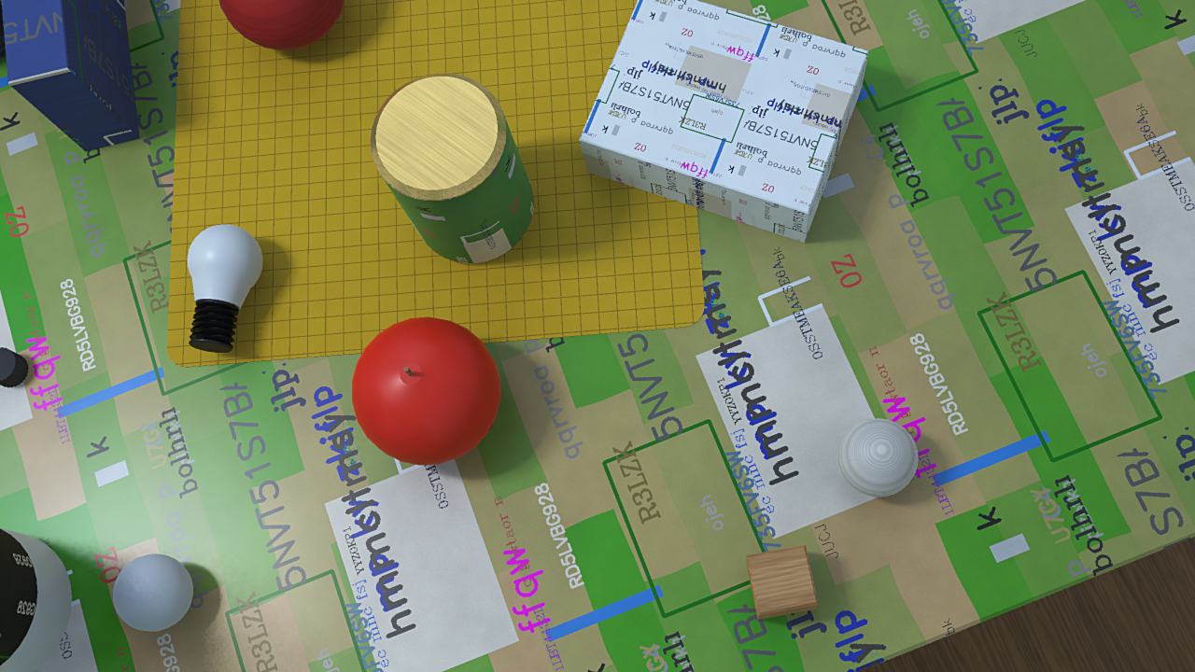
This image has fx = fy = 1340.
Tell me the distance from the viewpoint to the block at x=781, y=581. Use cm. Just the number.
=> 70.9
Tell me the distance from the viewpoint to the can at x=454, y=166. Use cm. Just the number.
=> 70.8
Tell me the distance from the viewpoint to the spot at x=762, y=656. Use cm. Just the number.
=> 73.0
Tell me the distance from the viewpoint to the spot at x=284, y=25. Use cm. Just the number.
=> 81.2
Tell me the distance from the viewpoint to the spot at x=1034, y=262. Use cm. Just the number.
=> 77.6
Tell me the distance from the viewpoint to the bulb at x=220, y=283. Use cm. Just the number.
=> 78.4
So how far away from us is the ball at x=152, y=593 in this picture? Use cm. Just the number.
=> 73.2
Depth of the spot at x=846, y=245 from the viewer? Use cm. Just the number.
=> 79.1
